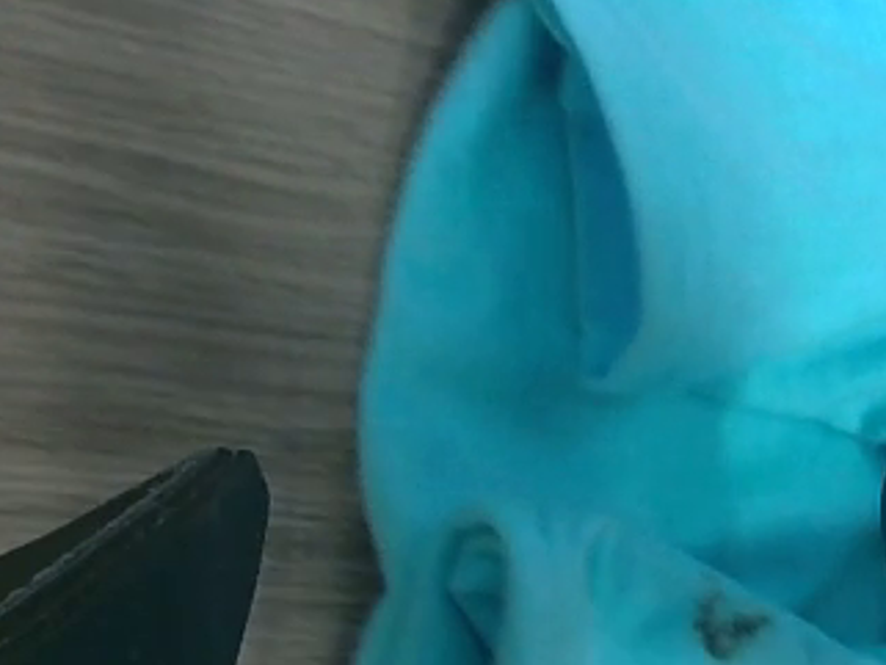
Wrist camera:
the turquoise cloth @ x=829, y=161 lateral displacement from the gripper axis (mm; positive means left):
-42
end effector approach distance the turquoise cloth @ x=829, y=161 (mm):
53
